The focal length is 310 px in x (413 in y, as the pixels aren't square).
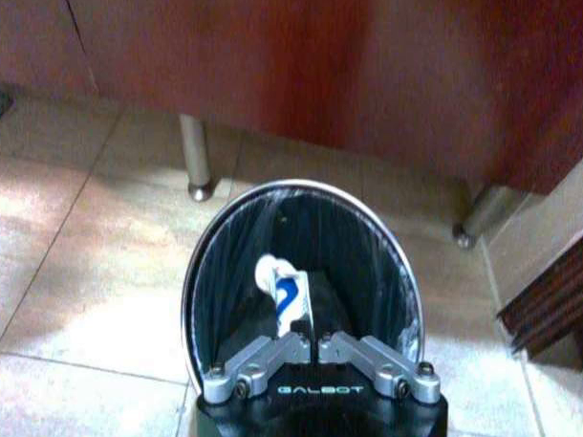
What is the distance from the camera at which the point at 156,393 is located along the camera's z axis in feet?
1.651

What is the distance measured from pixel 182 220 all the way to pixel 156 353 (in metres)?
0.216

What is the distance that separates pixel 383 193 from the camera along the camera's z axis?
0.771 meters

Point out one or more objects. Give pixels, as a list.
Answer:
- trash bin (204,278)

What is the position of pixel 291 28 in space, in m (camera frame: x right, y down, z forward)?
(-0.001, -0.180, 0.396)

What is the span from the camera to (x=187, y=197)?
27.31 inches

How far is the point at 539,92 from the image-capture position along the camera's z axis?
1.372ft

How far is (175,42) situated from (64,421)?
452 millimetres

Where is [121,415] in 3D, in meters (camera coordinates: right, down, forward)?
(-0.265, 0.231, 0.482)

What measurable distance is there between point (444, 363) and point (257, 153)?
53.6 cm

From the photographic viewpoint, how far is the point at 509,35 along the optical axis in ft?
1.244

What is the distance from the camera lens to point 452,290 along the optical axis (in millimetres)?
661

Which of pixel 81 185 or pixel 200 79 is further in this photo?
pixel 81 185

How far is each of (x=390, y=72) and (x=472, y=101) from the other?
0.124 metres

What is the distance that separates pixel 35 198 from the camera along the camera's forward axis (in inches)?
25.42

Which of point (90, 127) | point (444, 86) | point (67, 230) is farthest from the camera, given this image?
point (90, 127)

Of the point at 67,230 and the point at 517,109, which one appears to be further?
the point at 67,230

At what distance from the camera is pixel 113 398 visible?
0.492 meters
